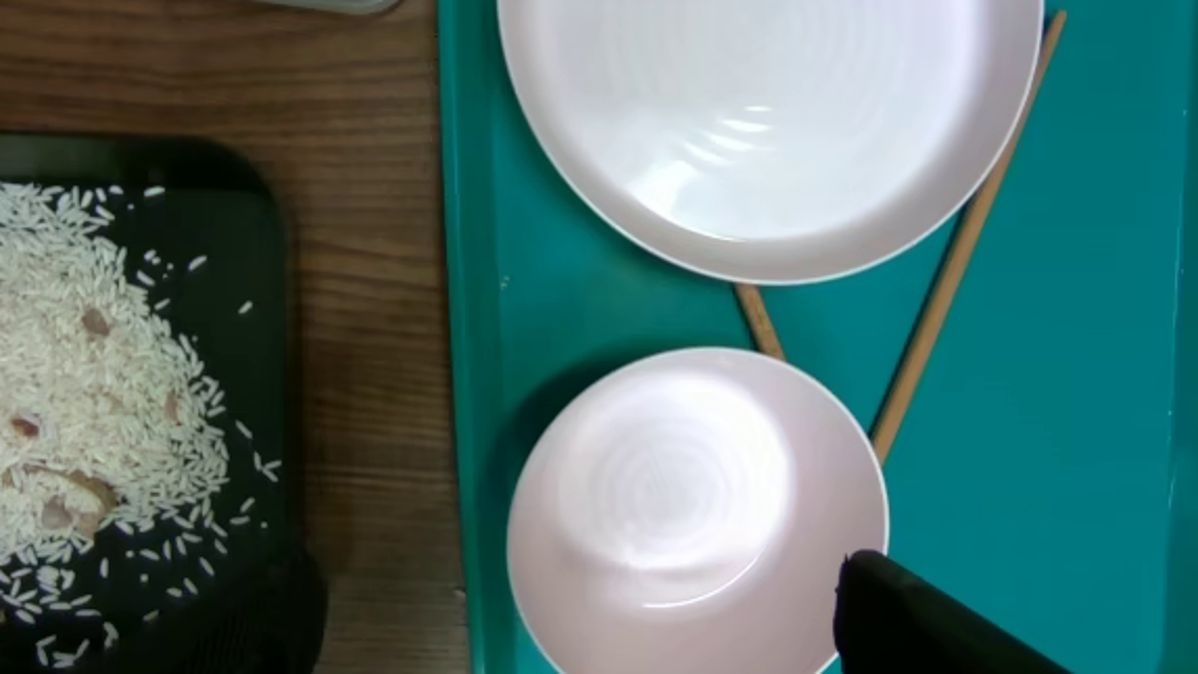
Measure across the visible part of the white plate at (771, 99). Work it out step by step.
Real size ≈ 17.2 cm
Opposite edges: (529, 122), (1015, 122)
Apparent size = 1015 − 529 = 486 px
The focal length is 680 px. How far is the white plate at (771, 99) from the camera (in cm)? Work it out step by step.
Distance from the camera = focal length × real size ÷ apparent size = 680 × 17.2 ÷ 486 = 24.1 cm
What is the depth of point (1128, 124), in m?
0.264
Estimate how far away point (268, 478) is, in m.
0.236
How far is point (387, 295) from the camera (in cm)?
23.9
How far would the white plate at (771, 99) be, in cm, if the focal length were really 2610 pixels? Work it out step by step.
Distance from the camera = focal length × real size ÷ apparent size = 2610 × 17.2 ÷ 486 = 92.4 cm
